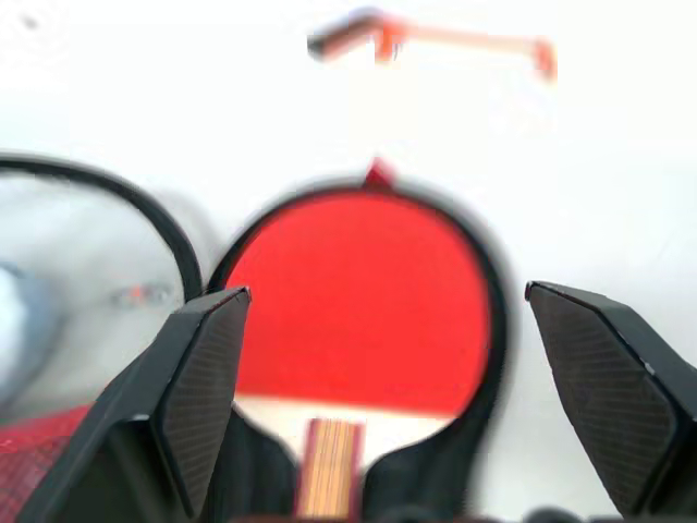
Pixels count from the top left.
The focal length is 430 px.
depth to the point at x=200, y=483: 7 cm
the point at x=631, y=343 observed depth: 7 cm
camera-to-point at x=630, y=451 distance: 7 cm
